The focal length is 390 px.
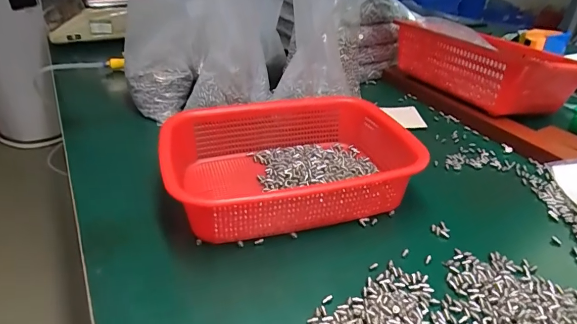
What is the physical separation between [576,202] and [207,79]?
0.532 metres

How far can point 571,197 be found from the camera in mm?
466

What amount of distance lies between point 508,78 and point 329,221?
1.239 feet

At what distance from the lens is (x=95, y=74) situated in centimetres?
91.9

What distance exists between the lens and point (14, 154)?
237.0 centimetres

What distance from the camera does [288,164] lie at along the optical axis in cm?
52.0

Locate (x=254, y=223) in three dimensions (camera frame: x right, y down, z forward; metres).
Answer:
(-0.034, 0.062, 0.393)

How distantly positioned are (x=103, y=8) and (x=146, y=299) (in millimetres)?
918

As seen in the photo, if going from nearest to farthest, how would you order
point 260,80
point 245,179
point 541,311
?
1. point 541,311
2. point 245,179
3. point 260,80

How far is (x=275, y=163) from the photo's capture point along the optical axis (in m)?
0.531

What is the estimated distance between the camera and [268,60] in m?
0.731

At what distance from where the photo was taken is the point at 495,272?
1.233 feet

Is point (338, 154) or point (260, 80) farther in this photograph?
point (260, 80)

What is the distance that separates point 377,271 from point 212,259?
0.543 feet

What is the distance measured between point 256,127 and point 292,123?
0.170 ft

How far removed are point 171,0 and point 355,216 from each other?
0.477 meters

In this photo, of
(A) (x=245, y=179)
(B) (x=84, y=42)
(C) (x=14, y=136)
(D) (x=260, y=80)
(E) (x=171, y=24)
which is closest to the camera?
(A) (x=245, y=179)

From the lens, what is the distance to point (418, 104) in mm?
726

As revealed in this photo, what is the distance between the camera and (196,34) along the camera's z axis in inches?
26.94

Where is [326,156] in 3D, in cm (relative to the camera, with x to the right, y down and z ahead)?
(5.1, -0.8, 52.4)

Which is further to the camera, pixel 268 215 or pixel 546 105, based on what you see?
pixel 546 105

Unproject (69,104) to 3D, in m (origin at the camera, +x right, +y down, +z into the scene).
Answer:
(-0.535, -0.141, 0.954)

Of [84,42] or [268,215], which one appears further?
[84,42]
